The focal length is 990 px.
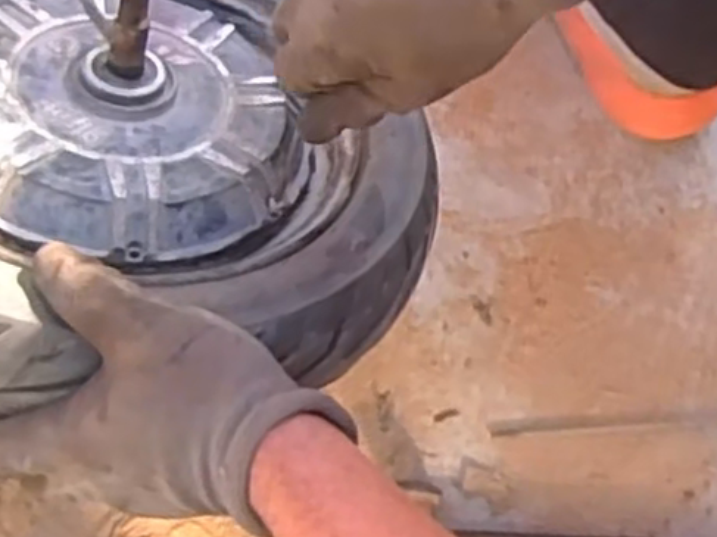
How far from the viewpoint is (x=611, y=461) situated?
664 millimetres

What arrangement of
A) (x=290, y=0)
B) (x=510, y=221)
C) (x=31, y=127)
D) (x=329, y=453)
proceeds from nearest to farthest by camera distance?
1. (x=329, y=453)
2. (x=290, y=0)
3. (x=31, y=127)
4. (x=510, y=221)

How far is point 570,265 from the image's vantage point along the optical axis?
2.245ft

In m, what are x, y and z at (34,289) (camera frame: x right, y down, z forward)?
(-0.138, 0.009, 0.411)

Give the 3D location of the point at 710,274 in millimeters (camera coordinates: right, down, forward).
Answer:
(236, 4, 691)

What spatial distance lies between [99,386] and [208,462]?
0.053m

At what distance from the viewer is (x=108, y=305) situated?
38.7 centimetres

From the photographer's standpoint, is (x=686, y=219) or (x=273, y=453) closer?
(x=273, y=453)

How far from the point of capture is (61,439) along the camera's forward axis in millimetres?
393

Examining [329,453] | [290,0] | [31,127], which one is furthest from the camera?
[31,127]

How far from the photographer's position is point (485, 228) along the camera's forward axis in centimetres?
68.4

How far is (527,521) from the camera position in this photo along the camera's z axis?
0.652 meters

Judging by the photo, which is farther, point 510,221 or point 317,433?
point 510,221

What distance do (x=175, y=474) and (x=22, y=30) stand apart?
270 millimetres

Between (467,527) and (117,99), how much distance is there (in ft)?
1.145

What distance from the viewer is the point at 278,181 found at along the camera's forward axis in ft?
1.676

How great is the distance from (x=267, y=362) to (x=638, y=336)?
1.177 feet

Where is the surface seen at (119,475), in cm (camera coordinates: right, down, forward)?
(-9.7, 8.5, 39.8)

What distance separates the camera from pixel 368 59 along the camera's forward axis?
16.26 inches

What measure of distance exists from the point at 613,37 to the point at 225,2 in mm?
246

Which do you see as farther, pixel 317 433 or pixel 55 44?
pixel 55 44

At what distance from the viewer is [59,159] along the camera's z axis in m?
0.466

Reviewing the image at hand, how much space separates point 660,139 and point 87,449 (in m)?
0.464
